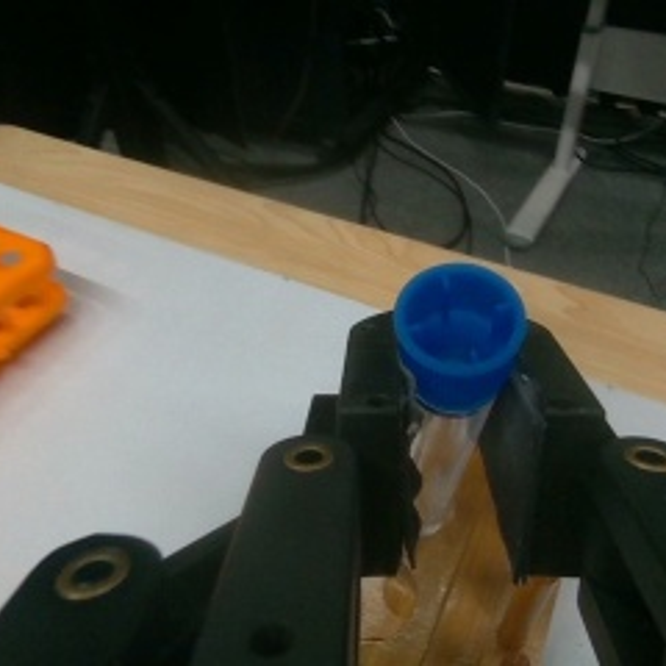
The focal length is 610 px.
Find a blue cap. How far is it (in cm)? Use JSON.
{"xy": [462, 326], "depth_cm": 9.0}
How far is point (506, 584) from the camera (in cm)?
22.9
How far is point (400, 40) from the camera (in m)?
1.769
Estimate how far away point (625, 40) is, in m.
1.388
